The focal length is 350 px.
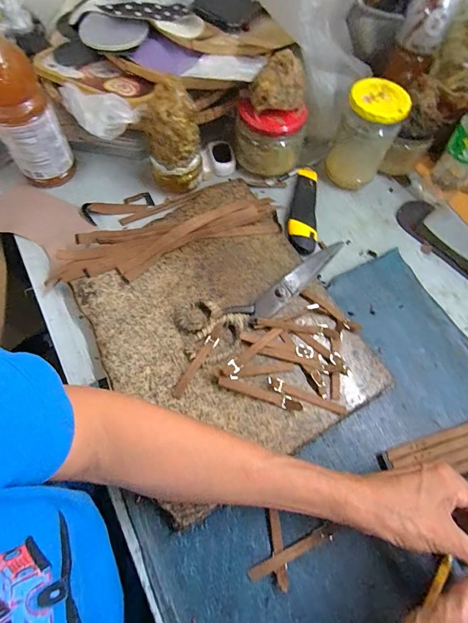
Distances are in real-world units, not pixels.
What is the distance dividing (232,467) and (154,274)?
8.93 inches

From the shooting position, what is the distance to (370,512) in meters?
0.27

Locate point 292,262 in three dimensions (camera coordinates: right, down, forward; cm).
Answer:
(7.2, -6.1, 41.8)

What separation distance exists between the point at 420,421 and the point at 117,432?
0.31 metres

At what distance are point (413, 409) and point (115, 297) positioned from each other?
35.1cm

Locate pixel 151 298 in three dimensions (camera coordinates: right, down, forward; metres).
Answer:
(-0.093, -0.016, 0.395)

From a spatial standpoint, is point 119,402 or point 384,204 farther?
point 384,204

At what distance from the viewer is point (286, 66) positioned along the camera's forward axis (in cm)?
37.8

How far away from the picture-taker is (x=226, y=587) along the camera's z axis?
12.51 inches

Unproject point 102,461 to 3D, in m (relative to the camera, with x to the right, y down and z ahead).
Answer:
(-0.101, 0.115, 0.279)

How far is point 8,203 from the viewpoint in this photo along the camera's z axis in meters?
0.46

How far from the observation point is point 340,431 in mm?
372

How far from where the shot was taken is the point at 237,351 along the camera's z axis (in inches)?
14.60

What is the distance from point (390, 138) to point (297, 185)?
5.30 inches

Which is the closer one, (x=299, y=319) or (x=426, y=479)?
(x=426, y=479)

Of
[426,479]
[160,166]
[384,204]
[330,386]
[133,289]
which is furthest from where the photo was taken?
[384,204]

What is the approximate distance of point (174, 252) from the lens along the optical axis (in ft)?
1.36

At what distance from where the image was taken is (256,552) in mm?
327

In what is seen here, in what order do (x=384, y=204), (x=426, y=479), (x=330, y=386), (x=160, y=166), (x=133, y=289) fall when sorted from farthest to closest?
(x=384, y=204), (x=160, y=166), (x=133, y=289), (x=330, y=386), (x=426, y=479)

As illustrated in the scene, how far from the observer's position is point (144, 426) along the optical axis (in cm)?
28.3

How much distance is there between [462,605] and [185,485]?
212mm

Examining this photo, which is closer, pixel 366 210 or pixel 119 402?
pixel 119 402

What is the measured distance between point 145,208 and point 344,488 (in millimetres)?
401
